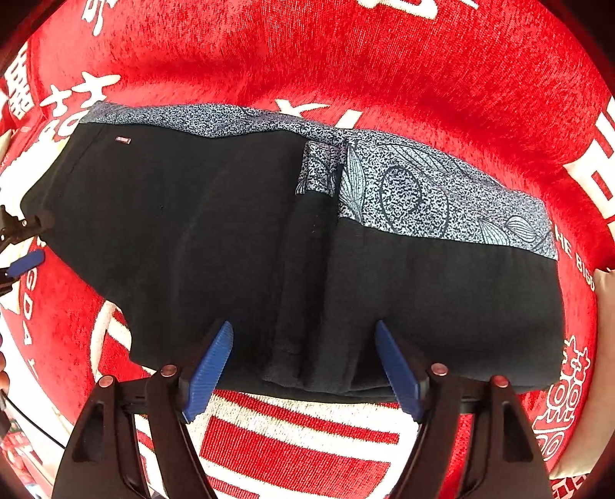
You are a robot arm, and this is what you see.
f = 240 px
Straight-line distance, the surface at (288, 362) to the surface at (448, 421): 0.077 meters.
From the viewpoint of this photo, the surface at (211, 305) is 0.126 meters away.
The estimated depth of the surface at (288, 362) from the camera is 0.106 meters.
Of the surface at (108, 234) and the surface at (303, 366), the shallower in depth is the surface at (303, 366).
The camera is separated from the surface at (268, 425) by 0.117 meters.
